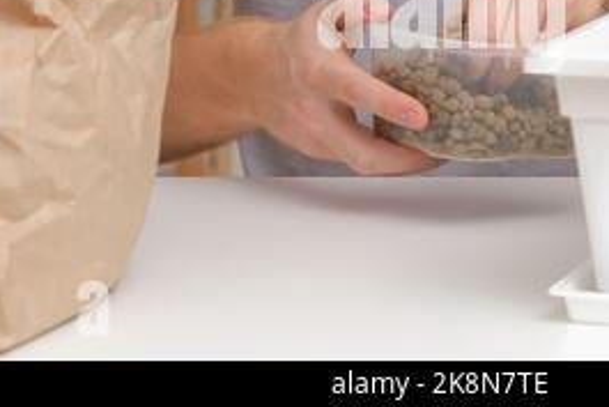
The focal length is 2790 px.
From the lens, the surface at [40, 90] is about 1.50 meters away.
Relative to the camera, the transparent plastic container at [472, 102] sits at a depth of 1.71 meters.
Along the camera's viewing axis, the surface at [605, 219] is 1.53 meters out.
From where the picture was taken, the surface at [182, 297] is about 1.60 meters away.
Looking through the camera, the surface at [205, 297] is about 1.60 meters away.
